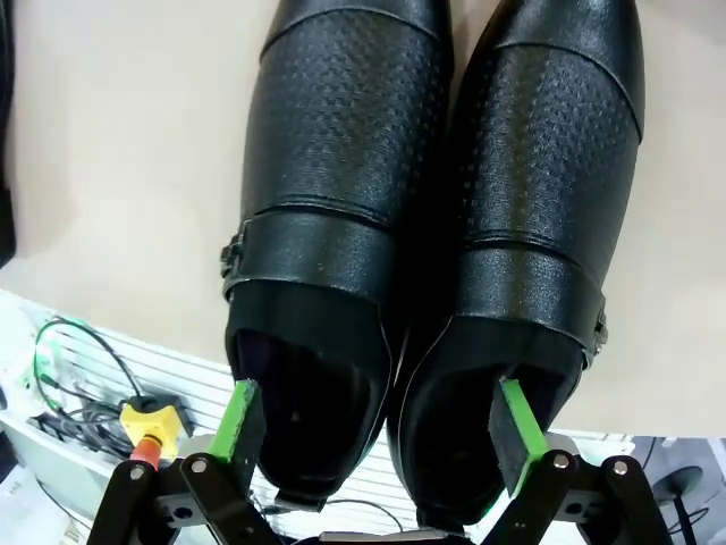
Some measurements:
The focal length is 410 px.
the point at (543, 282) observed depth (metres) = 0.119
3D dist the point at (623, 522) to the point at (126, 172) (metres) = 0.284
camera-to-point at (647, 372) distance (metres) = 0.228
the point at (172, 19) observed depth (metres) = 0.173
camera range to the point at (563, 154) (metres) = 0.122
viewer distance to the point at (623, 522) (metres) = 0.072
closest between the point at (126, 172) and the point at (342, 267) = point at (342, 267)
